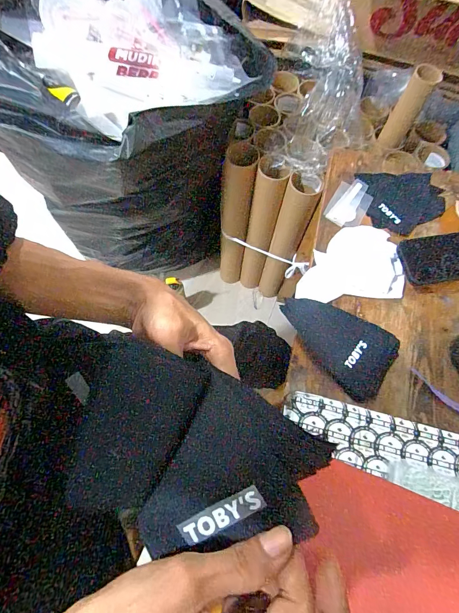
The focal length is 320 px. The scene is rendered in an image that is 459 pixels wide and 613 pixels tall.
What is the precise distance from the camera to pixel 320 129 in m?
0.78

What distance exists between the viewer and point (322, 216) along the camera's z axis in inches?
23.51

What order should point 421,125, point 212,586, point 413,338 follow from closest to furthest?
point 212,586 < point 413,338 < point 421,125

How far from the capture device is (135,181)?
63.6cm

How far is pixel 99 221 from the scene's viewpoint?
0.81 meters

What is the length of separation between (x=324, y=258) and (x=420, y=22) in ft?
2.24

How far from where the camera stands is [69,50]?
2.119 ft

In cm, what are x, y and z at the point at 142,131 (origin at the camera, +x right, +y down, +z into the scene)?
(-15.0, -30.3, 55.3)

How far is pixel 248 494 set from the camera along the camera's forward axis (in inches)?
7.29

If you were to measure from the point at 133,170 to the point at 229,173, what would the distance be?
11.11 inches

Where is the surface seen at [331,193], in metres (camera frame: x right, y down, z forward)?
(0.197, -0.218, 0.619)

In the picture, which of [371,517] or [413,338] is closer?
[371,517]

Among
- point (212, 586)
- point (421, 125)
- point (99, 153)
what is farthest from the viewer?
point (421, 125)

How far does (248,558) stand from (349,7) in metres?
1.06

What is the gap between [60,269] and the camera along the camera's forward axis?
0.984 feet

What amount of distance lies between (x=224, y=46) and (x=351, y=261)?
64.6 centimetres

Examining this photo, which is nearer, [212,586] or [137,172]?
[212,586]

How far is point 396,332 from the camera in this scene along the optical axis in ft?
1.70

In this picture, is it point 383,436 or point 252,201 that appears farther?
point 252,201

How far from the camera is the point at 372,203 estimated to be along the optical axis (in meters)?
0.60

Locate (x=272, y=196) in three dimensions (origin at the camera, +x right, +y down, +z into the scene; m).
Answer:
(0.109, -0.284, 0.823)

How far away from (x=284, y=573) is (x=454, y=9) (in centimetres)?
107.2

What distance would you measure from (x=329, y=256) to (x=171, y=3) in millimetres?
738
